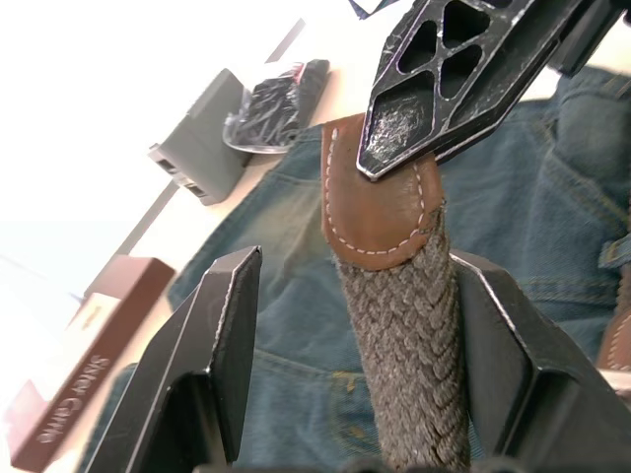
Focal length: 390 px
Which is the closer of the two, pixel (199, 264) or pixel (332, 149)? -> Pixel (332, 149)
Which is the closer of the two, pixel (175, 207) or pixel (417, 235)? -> Pixel (417, 235)
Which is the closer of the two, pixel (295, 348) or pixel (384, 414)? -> Pixel (384, 414)
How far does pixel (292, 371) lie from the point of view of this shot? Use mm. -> Roughly 265 mm
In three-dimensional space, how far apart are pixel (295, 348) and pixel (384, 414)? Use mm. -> Roughly 197 mm
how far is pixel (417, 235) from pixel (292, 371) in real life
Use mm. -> Roughly 205 mm
